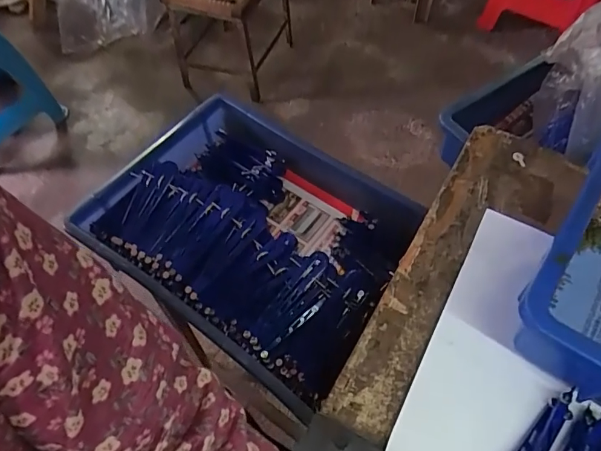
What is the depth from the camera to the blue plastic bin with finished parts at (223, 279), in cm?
56.7
